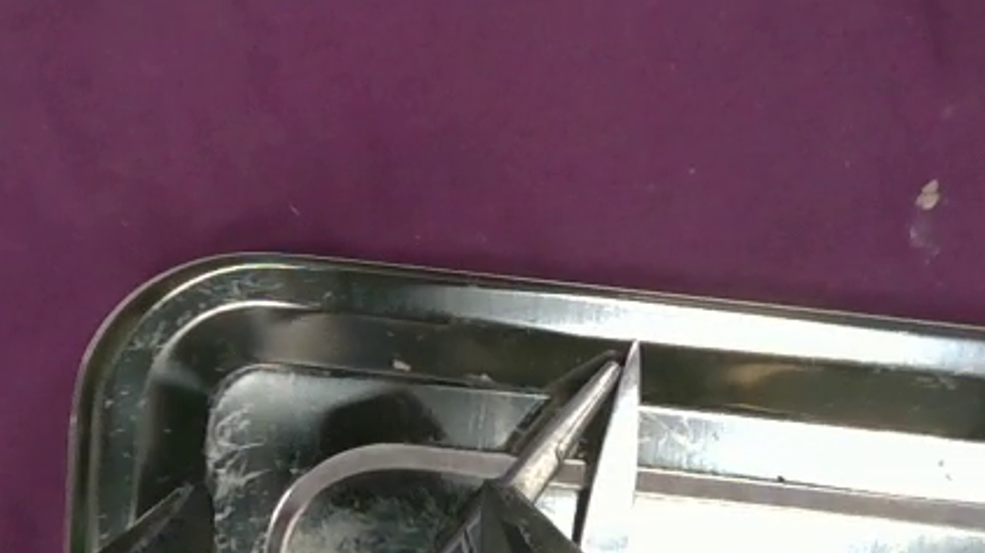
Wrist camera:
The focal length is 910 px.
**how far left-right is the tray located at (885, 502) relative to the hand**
Right by 100mm.

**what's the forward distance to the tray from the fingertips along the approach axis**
~10mm.

